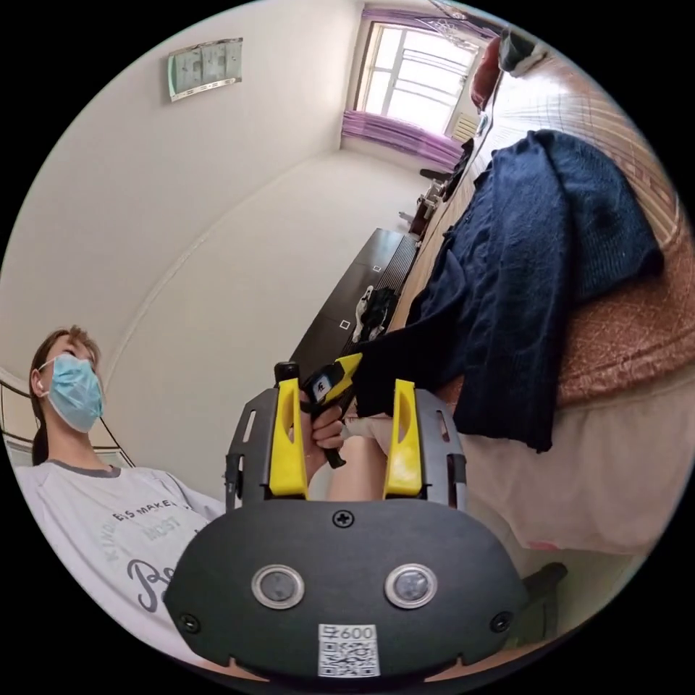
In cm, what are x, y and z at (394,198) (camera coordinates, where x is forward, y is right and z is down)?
(339.5, 98.9, -326.0)

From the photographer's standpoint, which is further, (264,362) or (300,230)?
(300,230)

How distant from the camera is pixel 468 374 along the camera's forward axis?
0.807ft

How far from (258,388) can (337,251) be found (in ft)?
7.207

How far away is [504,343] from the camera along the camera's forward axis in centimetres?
19.0

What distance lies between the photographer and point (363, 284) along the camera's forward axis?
101.32 inches

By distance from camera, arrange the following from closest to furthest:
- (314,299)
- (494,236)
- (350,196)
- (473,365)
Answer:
(473,365) → (494,236) → (314,299) → (350,196)

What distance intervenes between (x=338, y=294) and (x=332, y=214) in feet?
5.809

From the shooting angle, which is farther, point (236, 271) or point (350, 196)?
point (350, 196)

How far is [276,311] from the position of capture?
242.6 cm

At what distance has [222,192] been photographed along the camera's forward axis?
276.3 cm

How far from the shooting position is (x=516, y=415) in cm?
14.3

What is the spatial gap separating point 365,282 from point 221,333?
6.457 feet

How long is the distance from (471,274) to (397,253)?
281.1 cm

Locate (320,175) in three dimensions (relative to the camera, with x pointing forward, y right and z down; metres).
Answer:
(3.502, -0.602, -4.069)

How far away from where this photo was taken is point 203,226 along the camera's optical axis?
2623mm

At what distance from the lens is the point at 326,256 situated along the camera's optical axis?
9.041 feet

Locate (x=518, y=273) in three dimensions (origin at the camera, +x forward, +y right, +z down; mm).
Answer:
(190, 218, -105)

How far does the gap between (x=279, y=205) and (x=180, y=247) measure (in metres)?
1.923

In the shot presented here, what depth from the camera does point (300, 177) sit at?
342.1cm

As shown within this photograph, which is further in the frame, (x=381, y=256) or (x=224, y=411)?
(x=381, y=256)

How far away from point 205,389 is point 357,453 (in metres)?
2.127

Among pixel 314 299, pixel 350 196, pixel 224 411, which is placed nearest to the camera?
pixel 224 411
